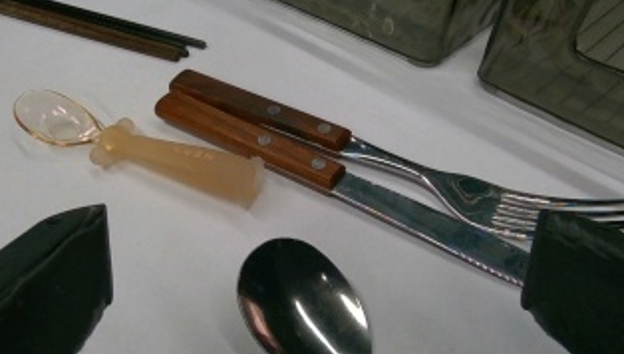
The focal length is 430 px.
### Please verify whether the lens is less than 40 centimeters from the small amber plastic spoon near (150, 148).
Yes.

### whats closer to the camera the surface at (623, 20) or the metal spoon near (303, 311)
The metal spoon near (303, 311).

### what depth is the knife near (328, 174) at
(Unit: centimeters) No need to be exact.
Around 17 centimeters.

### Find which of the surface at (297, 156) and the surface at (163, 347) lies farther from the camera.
The surface at (297, 156).

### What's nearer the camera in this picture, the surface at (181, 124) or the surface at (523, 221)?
The surface at (523, 221).

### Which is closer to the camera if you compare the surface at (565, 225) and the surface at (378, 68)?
The surface at (565, 225).

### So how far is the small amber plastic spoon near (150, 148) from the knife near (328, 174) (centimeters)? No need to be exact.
Around 8 centimeters.

